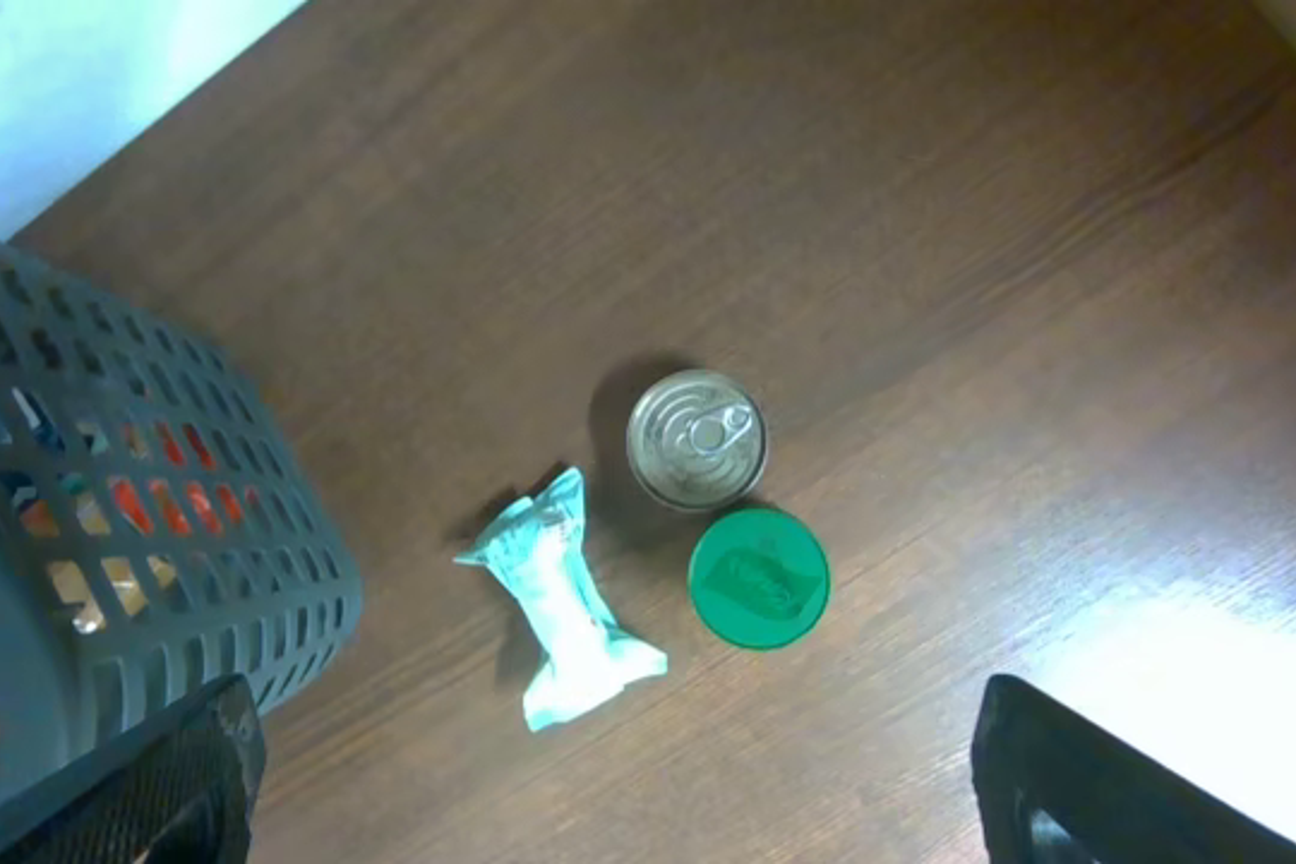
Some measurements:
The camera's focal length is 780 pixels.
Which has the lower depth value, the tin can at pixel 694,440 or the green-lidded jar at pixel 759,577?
green-lidded jar
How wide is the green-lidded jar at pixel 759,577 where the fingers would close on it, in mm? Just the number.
67
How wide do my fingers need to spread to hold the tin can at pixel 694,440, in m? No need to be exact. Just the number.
0.07
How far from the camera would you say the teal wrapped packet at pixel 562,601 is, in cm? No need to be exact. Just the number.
42
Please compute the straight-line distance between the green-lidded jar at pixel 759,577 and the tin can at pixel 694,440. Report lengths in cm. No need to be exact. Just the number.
9
